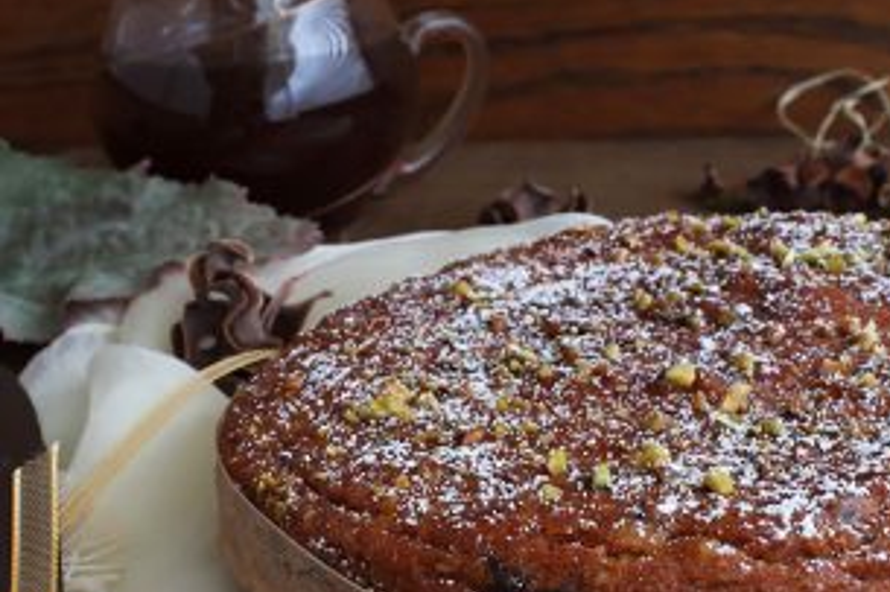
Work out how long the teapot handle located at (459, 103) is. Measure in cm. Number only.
5.6
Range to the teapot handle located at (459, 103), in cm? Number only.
99.6
